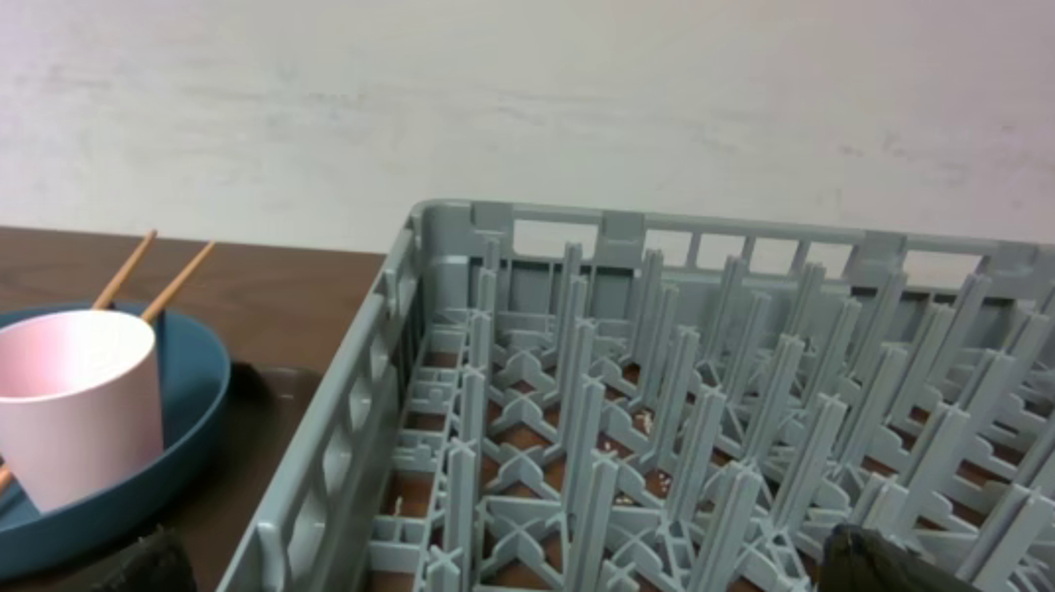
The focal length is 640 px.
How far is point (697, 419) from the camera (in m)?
0.300
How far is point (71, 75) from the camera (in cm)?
55.2
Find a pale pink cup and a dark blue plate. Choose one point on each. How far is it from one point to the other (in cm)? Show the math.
Pale pink cup: pixel (54, 376), depth ≈ 30.2 cm
Dark blue plate: pixel (18, 541), depth ≈ 24.9 cm
Gap across the image ≈ 6.7 cm
Depth gap = 30.2 - 24.9 = 5.3 cm
Distance = √(gap across the image² + depth gap²) = √(6.7² + 5.3²) = 8.5 cm
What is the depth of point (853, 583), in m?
0.081
